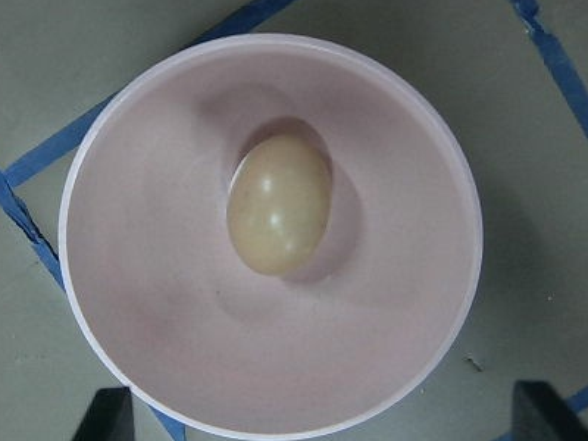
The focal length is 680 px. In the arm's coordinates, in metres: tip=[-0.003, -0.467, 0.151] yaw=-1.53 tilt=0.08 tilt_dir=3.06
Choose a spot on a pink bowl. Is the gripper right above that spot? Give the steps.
Pink bowl: pixel (243, 353)
Going straight down, the gripper lands at: (300, 258)
Error right in the image ≈ -0.023 m
Error up in the image ≈ -0.044 m
Image right, in the arm's axes = (cos(yaw), sin(yaw)) = (cos(-1.53), sin(-1.53)) = (0.041, -0.999)
Image up, in the arm's axes = (-sin(yaw), cos(yaw)) = (0.999, 0.041)
Move = error right · image right + error up · image up = -0.023 · (0.041, -0.999) + (-0.044) · (0.999, 0.041) = (-0.045, 0.021) m
Target = tip + move = (-0.003, -0.467) + (-0.045, 0.021) = (-0.048, -0.446) m
Distance to move = √((-0.045)² + 0.021²) = 0.050 m
Lined up (within 0.02 m)? 0.050 ≥ 0.02, so no
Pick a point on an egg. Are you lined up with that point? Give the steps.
Egg: pixel (280, 190)
Going straight down, the gripper lands at: (300, 258)
Error right in the image ≈ -0.008 m
Error up in the image ≈ 0.027 m
Image right, in the arm's axes = (cos(yaw), sin(yaw)) = (cos(-1.53), sin(-1.53)) = (0.041, -0.999)
Image up, in the arm's axes = (-sin(yaw), cos(yaw)) = (0.999, 0.041)
Move = error right · image right + error up · image up = -0.008 · (0.041, -0.999) + 0.027 · (0.999, 0.041) = (0.027, 0.009) m
Target = tip + move = (-0.003, -0.467) + (0.027, 0.009) = (0.024, -0.458) m
Distance to move = √(0.027² + 0.009²) = 0.028 m
Lined up (within 0.02 m)? 0.028 ≥ 0.02, so no
